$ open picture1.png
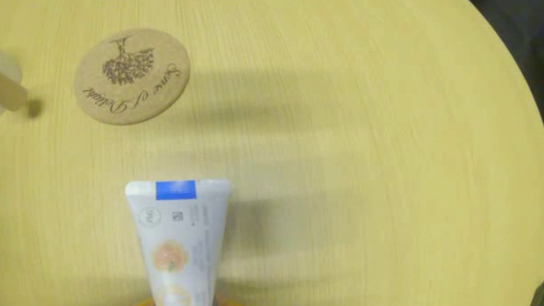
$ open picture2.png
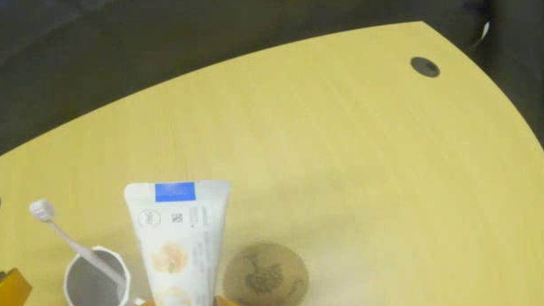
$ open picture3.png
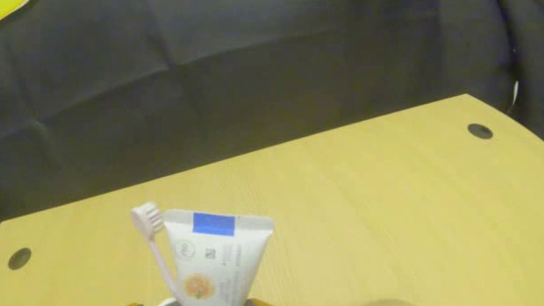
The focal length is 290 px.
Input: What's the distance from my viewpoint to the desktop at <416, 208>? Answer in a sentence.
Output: Along the camera's viewing axis, the desktop at <416, 208> is 344 millimetres out.
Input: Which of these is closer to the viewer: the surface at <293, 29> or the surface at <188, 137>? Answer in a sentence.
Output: Comparing the surface at <293, 29> and the surface at <188, 137>, the smaller distance from the camera belongs to the surface at <293, 29>.
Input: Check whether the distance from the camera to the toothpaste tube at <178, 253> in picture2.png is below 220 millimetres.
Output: yes
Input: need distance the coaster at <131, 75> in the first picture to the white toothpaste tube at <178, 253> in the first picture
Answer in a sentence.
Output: The distance from the coaster at <131, 75> in the first picture to the white toothpaste tube at <178, 253> in the first picture is 171 millimetres.
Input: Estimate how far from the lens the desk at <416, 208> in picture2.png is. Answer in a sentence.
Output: The desk at <416, 208> in picture2.png appears at a camera distance of 303 millimetres.
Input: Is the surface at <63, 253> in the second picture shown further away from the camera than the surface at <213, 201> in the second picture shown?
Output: yes
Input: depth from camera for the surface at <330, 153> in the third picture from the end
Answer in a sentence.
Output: The image puts the surface at <330, 153> in the third picture from the end at a depth of 213 millimetres.
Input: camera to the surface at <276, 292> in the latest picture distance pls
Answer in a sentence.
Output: The surface at <276, 292> in the latest picture appears at a camera distance of 262 millimetres.
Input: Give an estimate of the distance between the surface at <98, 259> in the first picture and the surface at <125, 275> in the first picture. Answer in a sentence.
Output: The surface at <125, 275> in the first picture lies at a distance from the surface at <98, 259> in the first picture of about 22 millimetres.
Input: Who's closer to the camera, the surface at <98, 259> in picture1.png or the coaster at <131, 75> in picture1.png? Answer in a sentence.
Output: Measured from the camera, the closer of the surface at <98, 259> in picture1.png and the coaster at <131, 75> in picture1.png is the surface at <98, 259> in picture1.png.
